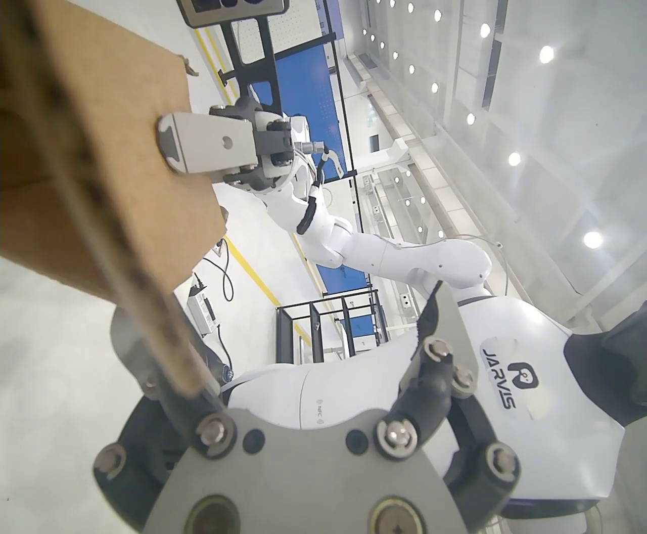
<question>I'd like the distance from the camera to the spot at pixel 284,72.
A. 1.63 m B. 2.42 m</question>
<answer>B</answer>
<question>how far away is the spot at pixel 526,231 from the camera in this shot
A. 3.74 m B. 2.51 m</question>
<answer>A</answer>
<question>How far from the camera would you say the spot at pixel 389,40 is?
A. 5.07 m B. 2.98 m</question>
<answer>A</answer>
<question>Is the spot at pixel 429,49 nearer to the point the photo was taken from than the spot at pixel 312,368?
A. Yes B. No</question>
<answer>B</answer>
<question>Which sits further from the lens, the spot at pixel 287,297 or the spot at pixel 360,140?
A. the spot at pixel 360,140 B. the spot at pixel 287,297</question>
<answer>A</answer>
<question>Please compute the straight-line distance between the spot at pixel 284,72 and the spot at pixel 526,231.
A. 6.67 m B. 4.24 m</question>
<answer>B</answer>
